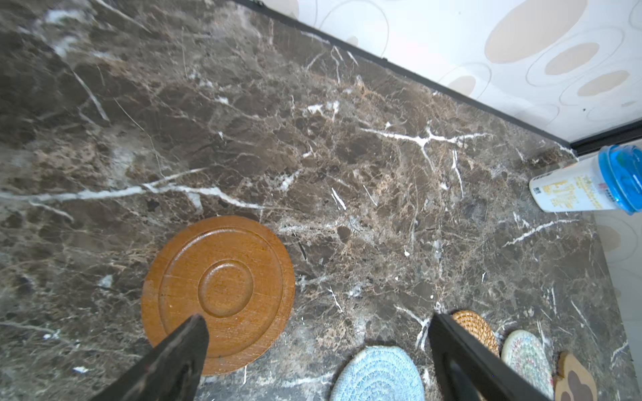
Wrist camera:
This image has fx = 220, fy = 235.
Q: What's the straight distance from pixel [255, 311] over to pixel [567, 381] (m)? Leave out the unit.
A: 0.463
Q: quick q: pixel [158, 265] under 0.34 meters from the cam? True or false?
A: true
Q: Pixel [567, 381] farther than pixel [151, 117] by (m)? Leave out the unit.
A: 0.143
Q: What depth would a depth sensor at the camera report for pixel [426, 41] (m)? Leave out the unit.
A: 0.334
